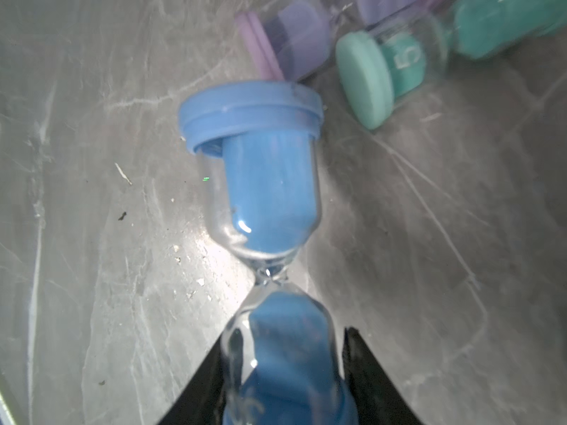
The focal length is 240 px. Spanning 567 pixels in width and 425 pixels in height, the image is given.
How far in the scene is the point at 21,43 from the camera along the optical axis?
0.569 feet

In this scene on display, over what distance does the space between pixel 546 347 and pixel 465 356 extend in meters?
0.041

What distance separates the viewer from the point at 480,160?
0.136 meters

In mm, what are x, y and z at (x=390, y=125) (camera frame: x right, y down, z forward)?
(63, -48, 141)

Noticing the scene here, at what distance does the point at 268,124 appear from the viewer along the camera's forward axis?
6.8 centimetres

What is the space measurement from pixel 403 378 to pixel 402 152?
4.91 inches

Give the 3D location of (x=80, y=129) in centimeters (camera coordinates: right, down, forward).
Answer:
(-14.8, -5.7, 16.9)

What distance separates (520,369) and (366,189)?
12.5cm

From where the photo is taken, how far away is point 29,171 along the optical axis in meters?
0.175

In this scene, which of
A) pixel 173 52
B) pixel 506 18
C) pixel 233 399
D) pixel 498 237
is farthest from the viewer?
pixel 173 52

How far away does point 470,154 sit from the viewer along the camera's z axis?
137mm

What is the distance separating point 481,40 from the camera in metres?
0.112

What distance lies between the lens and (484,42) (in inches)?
4.40

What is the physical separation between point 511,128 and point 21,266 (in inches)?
13.37

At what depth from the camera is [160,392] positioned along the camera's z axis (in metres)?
0.166

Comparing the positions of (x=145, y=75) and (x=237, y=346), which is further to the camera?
(x=145, y=75)

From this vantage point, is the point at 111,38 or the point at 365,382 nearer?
the point at 365,382
